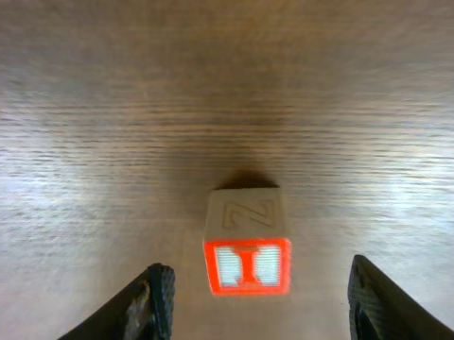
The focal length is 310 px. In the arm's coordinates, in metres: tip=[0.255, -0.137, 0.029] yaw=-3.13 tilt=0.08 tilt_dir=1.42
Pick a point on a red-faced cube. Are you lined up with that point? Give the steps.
Red-faced cube: pixel (246, 244)
Where the gripper would land: (248, 245)
Error right in the image: about -0.001 m
Error up in the image: about 0.001 m
Image right, in the arm's axes = (cos(yaw), sin(yaw)) = (cos(-3.13), sin(-3.13)) = (-1.000, -0.012)
Image up, in the arm's axes = (-sin(yaw), cos(yaw)) = (0.012, -1.000)
Move = error right * image right + error up * image up = -0.001 * (-1.000, -0.012) + 0.001 * (0.012, -1.000) = (0.001, -0.001) m
Target = tip + move = (0.255, -0.137) + (0.001, -0.001) = (0.256, -0.138) m
Length of the move = sqrt(0.001^2 + (-0.001)^2) = 0.001 m
Lined up (within 0.02 m)? 0.001 < 0.02, so yes
